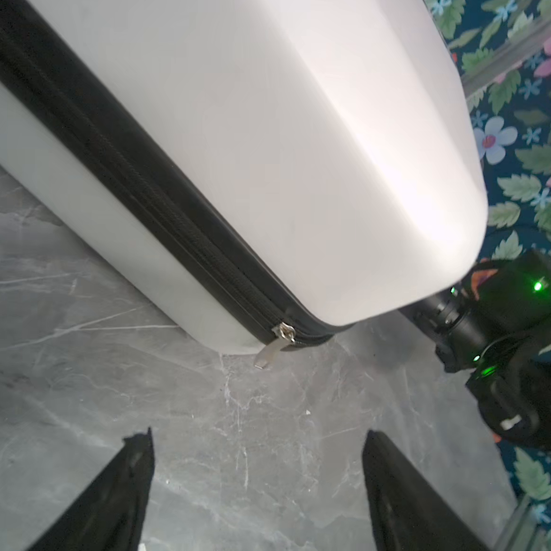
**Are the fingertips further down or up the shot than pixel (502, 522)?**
The fingertips are further up in the shot.

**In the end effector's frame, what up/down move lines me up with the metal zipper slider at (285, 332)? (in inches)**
Move 0.9 inches down.

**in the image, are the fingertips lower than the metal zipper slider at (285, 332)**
Yes.

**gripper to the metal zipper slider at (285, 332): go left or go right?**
Right!

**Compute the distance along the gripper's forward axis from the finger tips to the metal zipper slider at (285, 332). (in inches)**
3.3 inches more.

